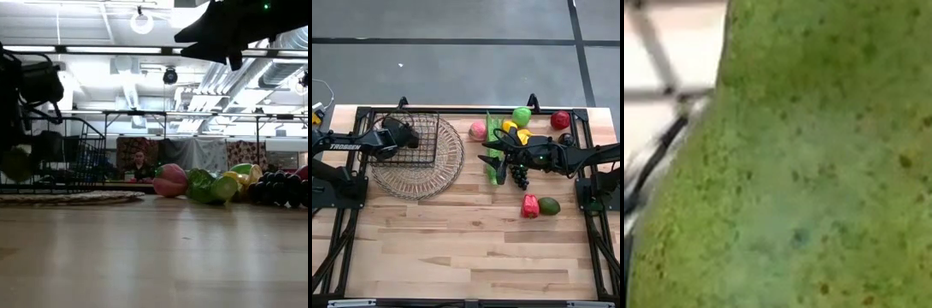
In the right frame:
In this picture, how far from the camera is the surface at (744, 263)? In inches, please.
3 in, roughly.
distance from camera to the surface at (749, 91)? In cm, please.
Estimated at 7 cm.
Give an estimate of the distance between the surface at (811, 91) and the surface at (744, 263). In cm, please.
It comes to 2 cm.
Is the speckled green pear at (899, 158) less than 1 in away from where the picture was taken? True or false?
False.
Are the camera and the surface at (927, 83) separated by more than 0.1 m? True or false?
False.
